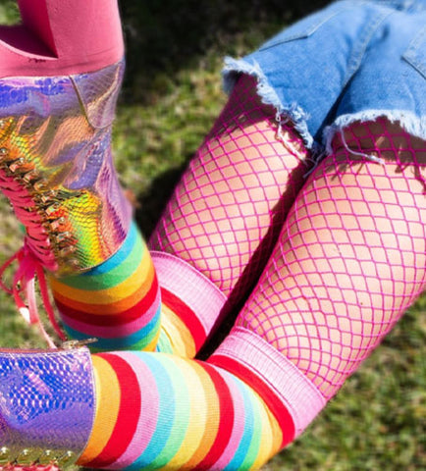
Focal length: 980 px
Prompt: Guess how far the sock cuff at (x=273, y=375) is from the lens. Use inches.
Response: 45.6 inches

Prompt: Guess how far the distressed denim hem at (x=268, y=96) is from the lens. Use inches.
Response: 48.3 inches

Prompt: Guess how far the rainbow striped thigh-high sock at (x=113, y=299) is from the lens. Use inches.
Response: 42.3 inches

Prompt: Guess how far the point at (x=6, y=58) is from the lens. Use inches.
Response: 34.9 inches

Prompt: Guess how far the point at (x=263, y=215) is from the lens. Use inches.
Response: 49.9 inches

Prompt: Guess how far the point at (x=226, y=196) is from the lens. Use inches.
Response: 49.8 inches

